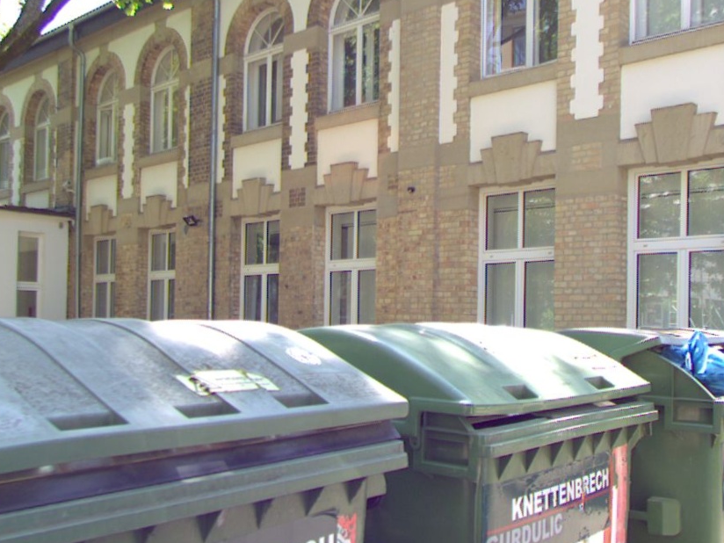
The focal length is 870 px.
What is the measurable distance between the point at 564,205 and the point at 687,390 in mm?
7646

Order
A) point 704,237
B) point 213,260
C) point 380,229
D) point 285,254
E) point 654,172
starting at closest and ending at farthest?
point 704,237
point 654,172
point 380,229
point 285,254
point 213,260

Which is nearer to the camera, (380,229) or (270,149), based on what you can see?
(380,229)

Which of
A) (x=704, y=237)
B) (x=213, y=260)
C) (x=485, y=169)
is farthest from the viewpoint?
(x=213, y=260)

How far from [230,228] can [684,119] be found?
7869 mm

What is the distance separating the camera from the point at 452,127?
39.3 ft

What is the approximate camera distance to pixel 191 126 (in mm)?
15795

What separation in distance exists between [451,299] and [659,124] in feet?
11.1

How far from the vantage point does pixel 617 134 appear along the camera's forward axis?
10416 millimetres

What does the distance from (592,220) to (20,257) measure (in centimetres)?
1476

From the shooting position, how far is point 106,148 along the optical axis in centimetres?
1892

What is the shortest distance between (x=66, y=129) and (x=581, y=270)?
1274 cm

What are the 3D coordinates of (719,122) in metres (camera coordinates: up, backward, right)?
(1.52, -9.68, 3.79)

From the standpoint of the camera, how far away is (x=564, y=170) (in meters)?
10.8

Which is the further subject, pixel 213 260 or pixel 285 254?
pixel 213 260

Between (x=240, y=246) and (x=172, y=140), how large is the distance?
3057 millimetres

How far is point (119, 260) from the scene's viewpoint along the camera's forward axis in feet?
57.2

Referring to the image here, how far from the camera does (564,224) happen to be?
35.3 feet

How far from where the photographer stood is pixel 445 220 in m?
12.0

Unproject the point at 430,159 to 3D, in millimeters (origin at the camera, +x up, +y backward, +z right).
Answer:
(1463, -12073, 923)

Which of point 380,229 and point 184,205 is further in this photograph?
point 184,205

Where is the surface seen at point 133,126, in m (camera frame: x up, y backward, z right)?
(2.79, -17.34, -4.60)

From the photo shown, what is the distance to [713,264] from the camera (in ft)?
33.9
